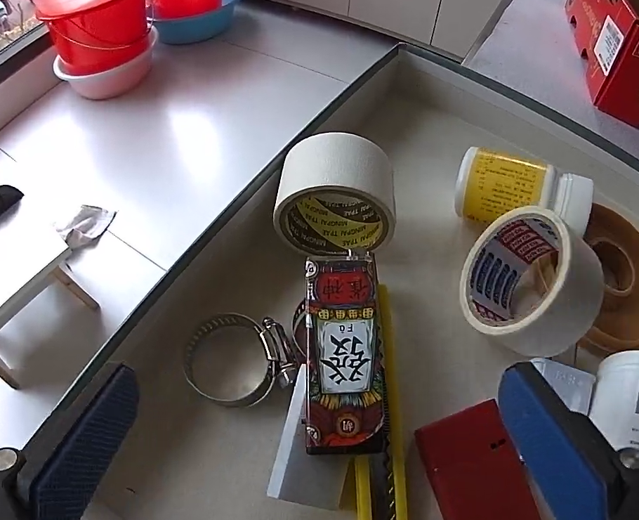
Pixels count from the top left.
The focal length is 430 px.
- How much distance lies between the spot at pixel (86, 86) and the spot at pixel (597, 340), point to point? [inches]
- That's roughly 49.4in.
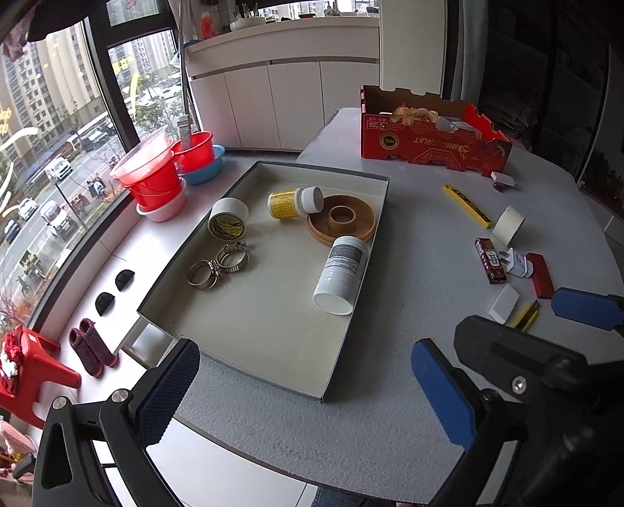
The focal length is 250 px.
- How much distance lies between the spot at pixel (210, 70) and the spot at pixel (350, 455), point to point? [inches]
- That's roughly 66.7in.
